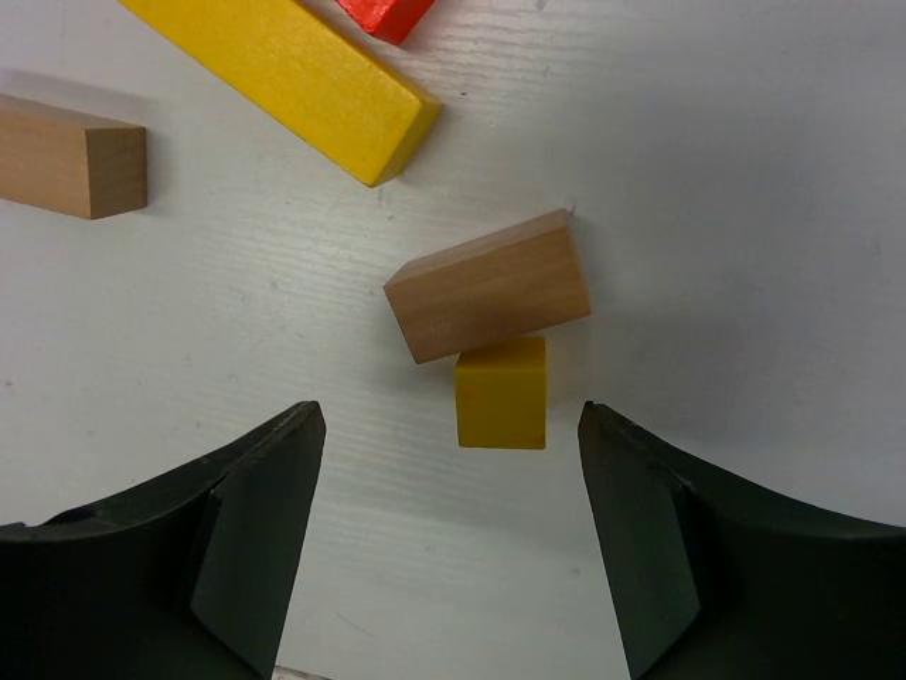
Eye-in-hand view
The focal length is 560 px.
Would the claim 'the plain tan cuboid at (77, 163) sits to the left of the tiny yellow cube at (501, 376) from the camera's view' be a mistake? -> No
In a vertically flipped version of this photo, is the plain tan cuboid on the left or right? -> Left
